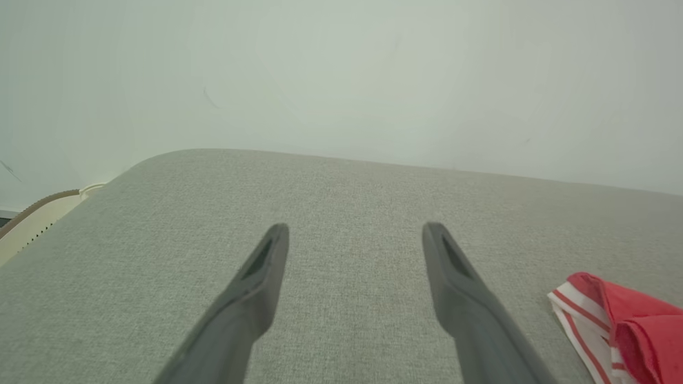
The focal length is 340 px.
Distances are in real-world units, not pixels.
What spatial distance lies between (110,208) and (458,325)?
0.365m

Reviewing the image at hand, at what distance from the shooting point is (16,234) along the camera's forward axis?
24.84 inches

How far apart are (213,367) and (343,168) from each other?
37.6 centimetres

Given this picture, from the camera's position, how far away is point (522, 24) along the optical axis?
21.07 inches

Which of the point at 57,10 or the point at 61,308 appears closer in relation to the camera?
the point at 61,308

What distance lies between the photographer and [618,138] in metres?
0.595

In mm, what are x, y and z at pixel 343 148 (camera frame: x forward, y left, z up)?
(642, -6, 81)

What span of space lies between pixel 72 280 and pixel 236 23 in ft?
1.538

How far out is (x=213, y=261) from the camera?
0.259 m

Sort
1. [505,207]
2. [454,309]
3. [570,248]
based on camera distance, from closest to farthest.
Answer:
[454,309] → [570,248] → [505,207]

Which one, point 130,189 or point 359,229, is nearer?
point 359,229

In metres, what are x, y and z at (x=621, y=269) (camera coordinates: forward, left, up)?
(0.271, -0.245, -0.067)

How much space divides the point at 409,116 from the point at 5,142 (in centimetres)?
83.2

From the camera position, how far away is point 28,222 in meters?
0.661

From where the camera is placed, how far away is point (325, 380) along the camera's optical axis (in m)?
0.180

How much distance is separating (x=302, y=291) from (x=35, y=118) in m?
0.751

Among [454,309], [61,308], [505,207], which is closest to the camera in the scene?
[454,309]

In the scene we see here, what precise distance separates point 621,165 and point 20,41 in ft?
3.711

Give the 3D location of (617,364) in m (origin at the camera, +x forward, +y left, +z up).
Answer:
(0.173, -0.160, -0.099)

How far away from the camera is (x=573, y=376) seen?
18.5 centimetres

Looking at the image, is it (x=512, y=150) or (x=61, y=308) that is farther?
(x=512, y=150)

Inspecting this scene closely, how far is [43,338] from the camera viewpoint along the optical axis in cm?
19.6

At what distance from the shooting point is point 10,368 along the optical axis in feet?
0.585
